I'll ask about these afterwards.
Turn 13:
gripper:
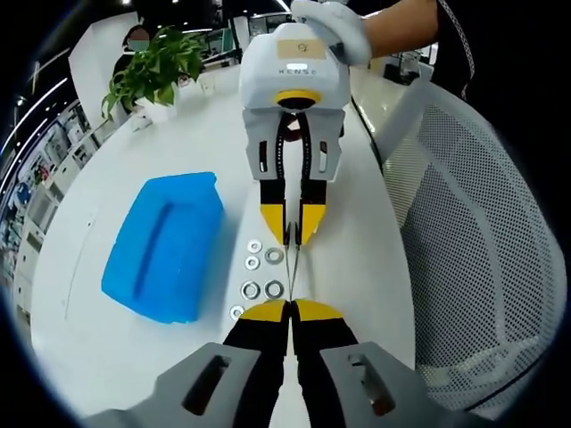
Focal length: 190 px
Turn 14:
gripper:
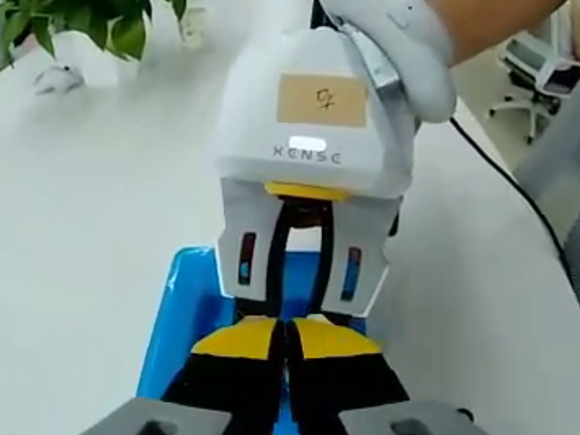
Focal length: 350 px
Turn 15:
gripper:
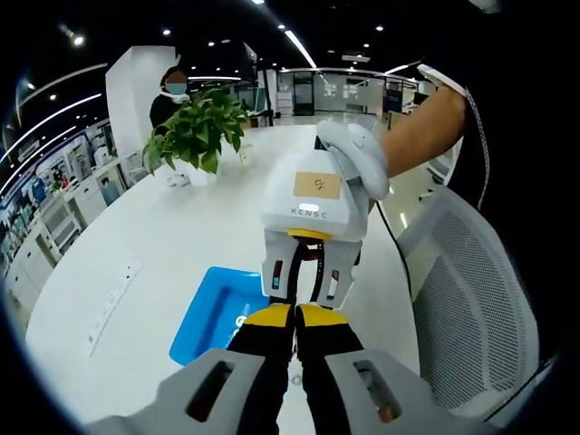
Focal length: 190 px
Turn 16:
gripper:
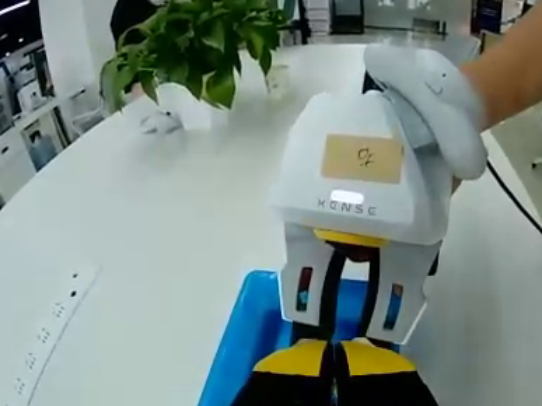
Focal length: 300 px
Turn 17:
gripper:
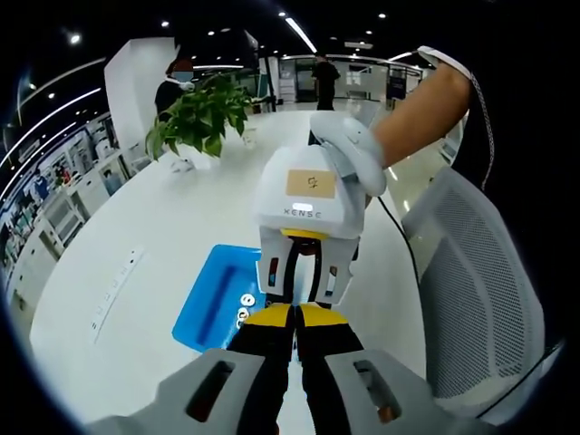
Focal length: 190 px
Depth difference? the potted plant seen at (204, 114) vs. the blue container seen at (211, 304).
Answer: Around 0.205 m.
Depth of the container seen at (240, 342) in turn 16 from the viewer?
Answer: Around 0.207 m.
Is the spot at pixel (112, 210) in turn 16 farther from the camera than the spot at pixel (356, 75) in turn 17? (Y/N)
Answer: N.
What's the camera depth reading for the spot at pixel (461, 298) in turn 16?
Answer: Around 0.225 m.
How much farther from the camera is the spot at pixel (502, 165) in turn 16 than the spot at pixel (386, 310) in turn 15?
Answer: 0.121 m.
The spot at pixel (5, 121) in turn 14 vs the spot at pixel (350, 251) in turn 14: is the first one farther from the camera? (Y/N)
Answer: Y.
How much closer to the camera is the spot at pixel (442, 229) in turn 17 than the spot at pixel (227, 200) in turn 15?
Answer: 0.274 m.
